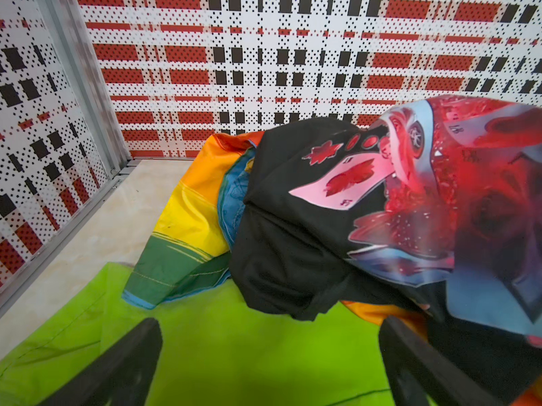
<question>I want to know how far the spot at pixel (74, 339) is from the camera. Measure in centimeters. A rough figure will do.</question>
<answer>19 centimeters.</answer>
<question>How far does the spot at pixel (334, 216) lie from the point of view of this shot, in centimeters? A rough figure will do.</question>
<answer>13 centimeters.</answer>
<question>Judging by depth only, is the spot at pixel (192, 269) nearer to the viewer than the spot at pixel (374, 84)? Reply YES or NO.</question>
<answer>YES.</answer>
<question>What is the distance between the spot at pixel (374, 84) and the spot at pixel (400, 79), measured point to point, in centimeters? A rough figure will do.</question>
<answer>5 centimeters.</answer>
<question>How much distance separates the camera from the spot at pixel (271, 121), in centimeters? A rough figure will do.</question>
<answer>47 centimeters.</answer>
<question>I'm checking: the spot at pixel (400, 79) further than 30 centimeters from the camera? Reply YES or NO.</question>
<answer>YES.</answer>
